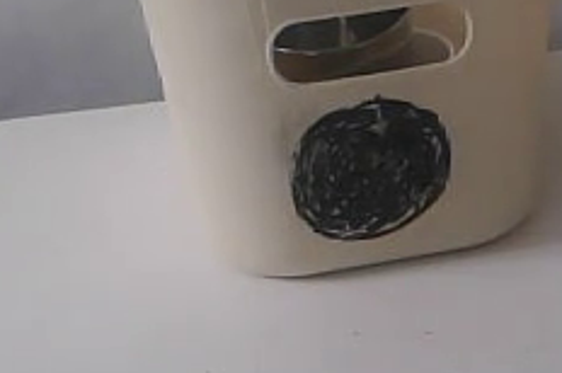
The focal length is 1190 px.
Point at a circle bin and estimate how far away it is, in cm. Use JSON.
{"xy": [357, 168], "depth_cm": 48.9}
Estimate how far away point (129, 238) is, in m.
0.575
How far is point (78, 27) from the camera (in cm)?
76.0
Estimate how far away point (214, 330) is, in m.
0.500
